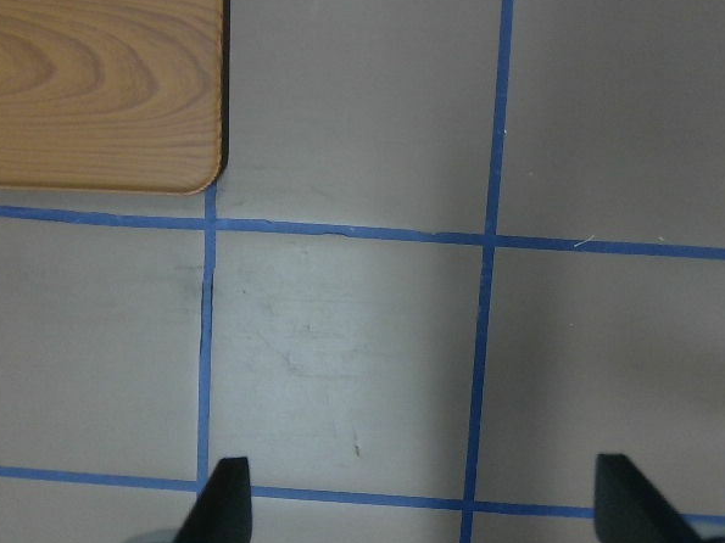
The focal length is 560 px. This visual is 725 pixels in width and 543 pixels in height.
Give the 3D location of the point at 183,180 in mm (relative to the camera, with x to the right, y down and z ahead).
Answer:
(-153, -78, 484)

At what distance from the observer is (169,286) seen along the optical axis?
49.9 centimetres

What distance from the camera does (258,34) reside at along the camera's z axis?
0.472 m

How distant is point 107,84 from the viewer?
0.480 meters

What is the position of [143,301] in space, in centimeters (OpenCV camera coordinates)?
(-19.3, 2.6, 50.2)

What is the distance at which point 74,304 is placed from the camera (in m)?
0.505

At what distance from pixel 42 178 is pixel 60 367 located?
6.60 inches

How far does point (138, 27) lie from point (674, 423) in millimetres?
574

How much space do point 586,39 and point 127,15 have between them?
38.4 centimetres

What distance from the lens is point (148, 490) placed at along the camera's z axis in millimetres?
522

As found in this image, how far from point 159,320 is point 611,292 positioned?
0.395 m

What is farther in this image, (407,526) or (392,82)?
(407,526)

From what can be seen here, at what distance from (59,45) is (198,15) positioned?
0.400 ft

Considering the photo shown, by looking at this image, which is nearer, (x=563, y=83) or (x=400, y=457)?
(x=563, y=83)

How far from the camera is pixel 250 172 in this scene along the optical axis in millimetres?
485

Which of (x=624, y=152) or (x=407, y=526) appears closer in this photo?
(x=624, y=152)

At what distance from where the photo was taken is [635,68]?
45.9 centimetres

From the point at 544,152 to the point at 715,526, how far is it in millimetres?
370

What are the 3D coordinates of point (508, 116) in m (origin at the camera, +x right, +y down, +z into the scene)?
(0.123, -0.131, 0.469)

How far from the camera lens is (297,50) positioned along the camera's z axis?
0.472 meters

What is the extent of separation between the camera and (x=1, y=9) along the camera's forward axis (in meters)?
0.478
